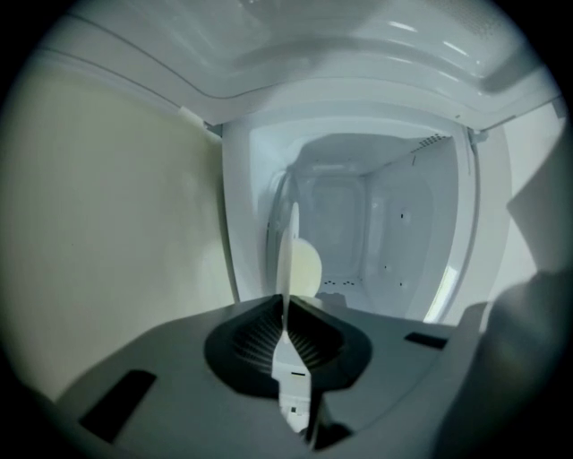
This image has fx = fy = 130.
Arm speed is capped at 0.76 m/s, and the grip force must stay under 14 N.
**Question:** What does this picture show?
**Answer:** A gripper is in front of an open white compartment that has a pale, rounded object inside.

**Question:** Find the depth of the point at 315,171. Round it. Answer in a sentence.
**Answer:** From the viewpoint of this photo, the point at 315,171 is 0.29 meters away.

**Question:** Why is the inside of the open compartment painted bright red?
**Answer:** It isn't red; the inside of the compartment is white.

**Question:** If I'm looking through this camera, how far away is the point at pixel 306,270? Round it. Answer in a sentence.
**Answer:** From the viewpoint of this photo, the point at pixel 306,270 is 0.14 meters away.

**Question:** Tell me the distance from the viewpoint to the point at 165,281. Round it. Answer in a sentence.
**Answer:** The z-distance from the camera to the point at 165,281 is 0.07 meters.

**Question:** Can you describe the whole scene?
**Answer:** A wide-angle camera looks past a gripper with black ridged pads into an open, glossy white compartment. A pale, rounded object is inside, and a thin whitish piece rises in front of it. A plain beige surface fills the left side, and shiny molded white plastic runs across the top.

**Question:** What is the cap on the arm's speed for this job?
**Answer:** The arm's speed is capped at 0.76 m/s.

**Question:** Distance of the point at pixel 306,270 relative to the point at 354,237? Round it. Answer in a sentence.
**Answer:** The distance separating the point at 354,237 and the point at pixel 306,270 is roughly 0.24 meters.

